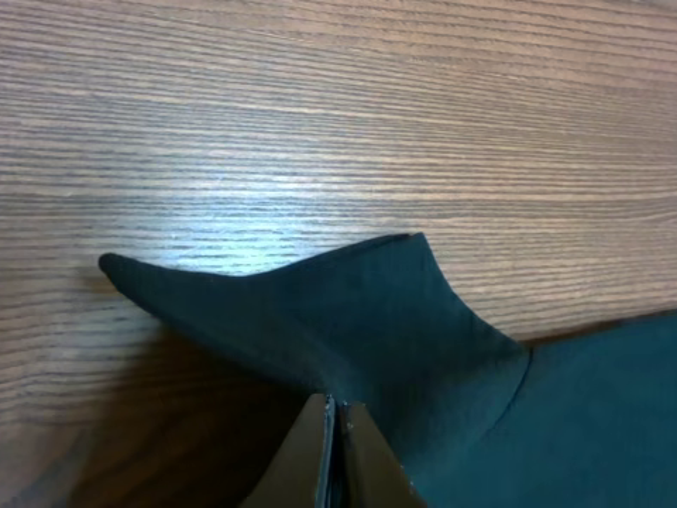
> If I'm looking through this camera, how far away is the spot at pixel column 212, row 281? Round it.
20 cm
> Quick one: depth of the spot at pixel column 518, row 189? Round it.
28 cm
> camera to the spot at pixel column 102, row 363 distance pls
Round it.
18 cm
